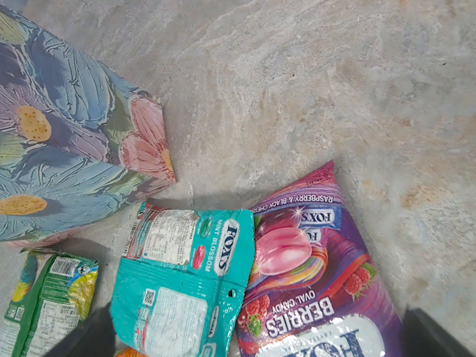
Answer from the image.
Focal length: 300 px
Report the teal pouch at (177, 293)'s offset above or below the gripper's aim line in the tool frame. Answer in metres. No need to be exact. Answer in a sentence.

The up/down move of the end effector in its own frame that lines it up with the teal pouch at (177, 293) is 0.13 m down.

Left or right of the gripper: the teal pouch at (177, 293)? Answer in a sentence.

For alignment with the teal pouch at (177, 293), the direction of travel is left.

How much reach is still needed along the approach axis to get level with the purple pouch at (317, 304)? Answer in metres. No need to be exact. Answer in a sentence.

Depth-wise, along the approach, the purple pouch at (317, 304) lies in front of the fingers by 0.09 m.

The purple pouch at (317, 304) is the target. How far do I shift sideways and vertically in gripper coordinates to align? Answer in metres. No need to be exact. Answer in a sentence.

The sideways and vertical offset from the gripper's axis to the purple pouch at (317, 304) is 0.04 m right and 0.11 m down.

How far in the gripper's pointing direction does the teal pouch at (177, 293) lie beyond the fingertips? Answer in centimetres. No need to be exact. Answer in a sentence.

Along the tool axis, the teal pouch at (177, 293) sits beyond the tool tip by 12 cm.

